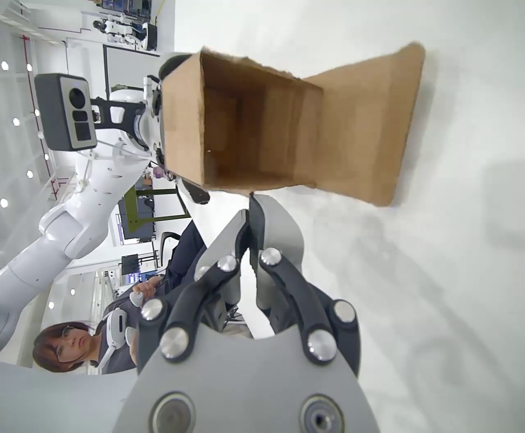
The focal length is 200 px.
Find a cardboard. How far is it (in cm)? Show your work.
Location: (307, 130)
Opposite edges: (164, 130), (409, 124)
Size in pixels = √((409 - 164)² + (130 - 124)²) = 245 px
Real size ≈ 15.2 cm
Distance from the camera = focal length · real size / size in pixels = 200 · 15.2 / 245 = 12.4 cm
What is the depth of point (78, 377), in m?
0.33
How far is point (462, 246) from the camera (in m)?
0.08
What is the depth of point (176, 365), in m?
0.05
